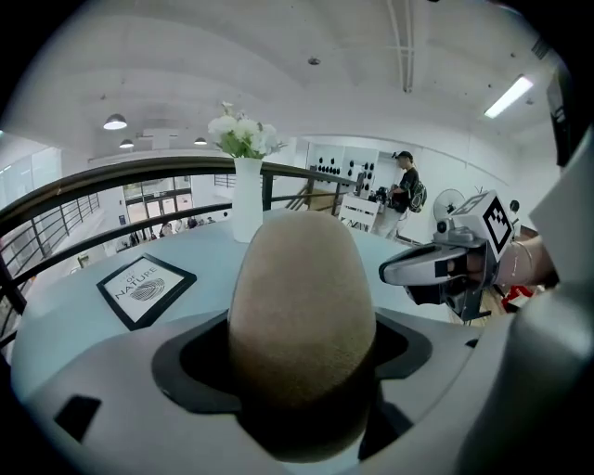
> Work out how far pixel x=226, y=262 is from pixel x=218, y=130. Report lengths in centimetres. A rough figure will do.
Roughly 31 centimetres.
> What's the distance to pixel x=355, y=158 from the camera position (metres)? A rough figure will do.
It's roughly 4.03 metres from the lens.
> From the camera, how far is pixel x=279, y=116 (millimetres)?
The depth is 3288 millimetres.
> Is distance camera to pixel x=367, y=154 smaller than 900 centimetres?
Yes.
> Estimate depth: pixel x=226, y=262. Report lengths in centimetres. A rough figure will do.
Close to 31 centimetres.
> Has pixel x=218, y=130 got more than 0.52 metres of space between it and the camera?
No.
